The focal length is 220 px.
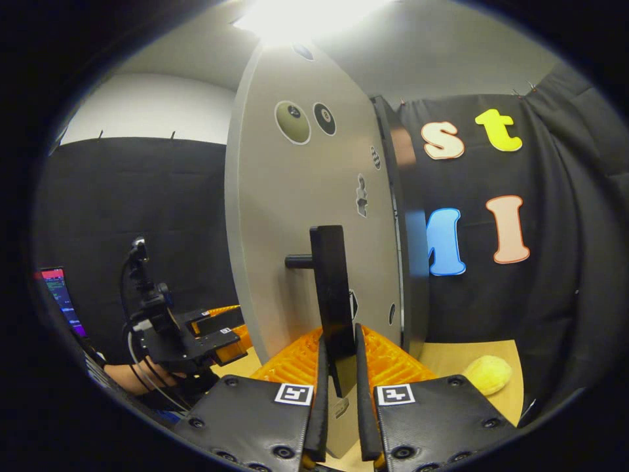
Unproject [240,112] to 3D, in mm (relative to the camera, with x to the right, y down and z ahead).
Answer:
(-55, -97, 115)

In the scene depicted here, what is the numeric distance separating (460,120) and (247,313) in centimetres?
110.6

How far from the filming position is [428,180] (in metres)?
0.74

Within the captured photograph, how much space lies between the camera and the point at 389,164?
398 millimetres

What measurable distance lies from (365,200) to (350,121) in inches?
5.73

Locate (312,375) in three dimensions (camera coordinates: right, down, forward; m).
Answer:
(-0.004, 0.071, 0.075)

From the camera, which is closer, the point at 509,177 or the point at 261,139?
the point at 261,139

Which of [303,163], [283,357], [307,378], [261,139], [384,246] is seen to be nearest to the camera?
[307,378]

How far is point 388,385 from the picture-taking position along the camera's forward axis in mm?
62

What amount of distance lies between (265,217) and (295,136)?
0.09m

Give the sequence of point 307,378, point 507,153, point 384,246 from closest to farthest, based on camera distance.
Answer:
point 307,378 → point 384,246 → point 507,153

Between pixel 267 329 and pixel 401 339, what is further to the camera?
pixel 401 339

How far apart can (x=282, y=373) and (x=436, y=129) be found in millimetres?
1069

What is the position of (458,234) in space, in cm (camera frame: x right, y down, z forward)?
(55.4, -1.1, 66.6)

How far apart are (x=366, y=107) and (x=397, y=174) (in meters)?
0.19

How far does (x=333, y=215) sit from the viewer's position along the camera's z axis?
0.19 m

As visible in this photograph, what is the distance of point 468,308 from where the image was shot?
2.044ft

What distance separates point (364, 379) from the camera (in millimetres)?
69

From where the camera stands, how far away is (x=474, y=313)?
1.991ft

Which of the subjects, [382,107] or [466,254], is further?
[466,254]

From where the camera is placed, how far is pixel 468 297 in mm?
629

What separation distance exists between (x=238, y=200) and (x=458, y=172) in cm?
88.5

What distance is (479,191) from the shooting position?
2.034 feet
